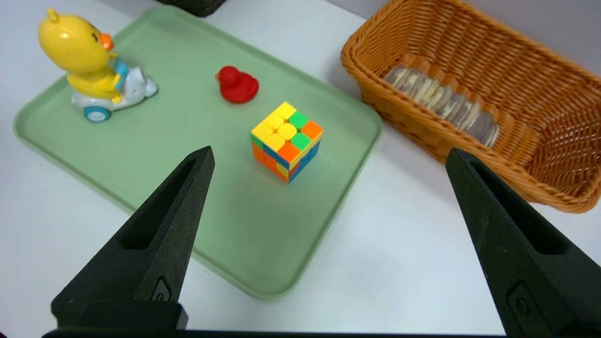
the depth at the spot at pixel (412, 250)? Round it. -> 33 centimeters.
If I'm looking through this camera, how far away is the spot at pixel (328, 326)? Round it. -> 30 centimeters.
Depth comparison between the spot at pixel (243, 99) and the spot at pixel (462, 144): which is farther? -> The spot at pixel (243, 99).
